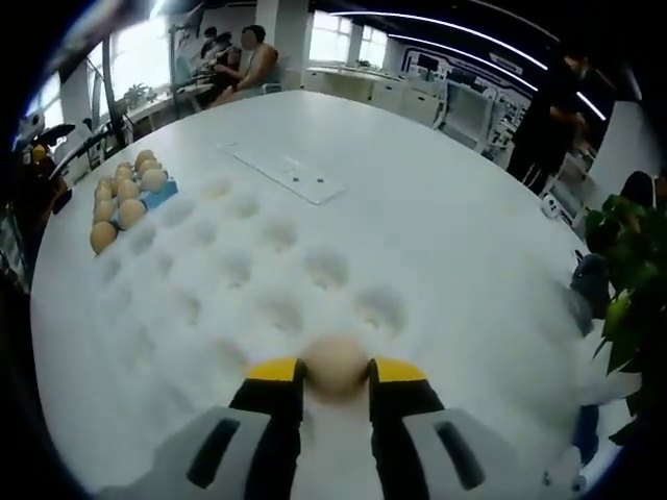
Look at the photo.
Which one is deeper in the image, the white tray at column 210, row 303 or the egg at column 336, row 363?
The white tray is farther.
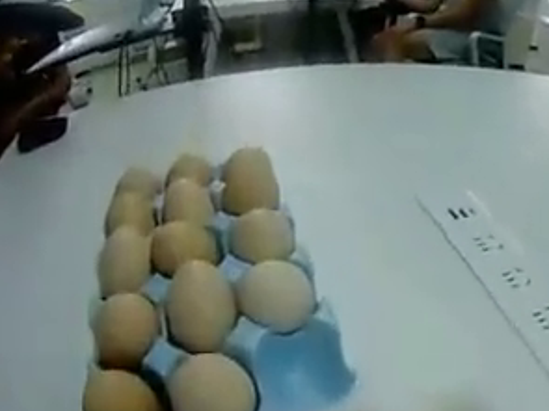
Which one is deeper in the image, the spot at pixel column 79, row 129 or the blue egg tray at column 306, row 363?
The spot at pixel column 79, row 129 is farther.
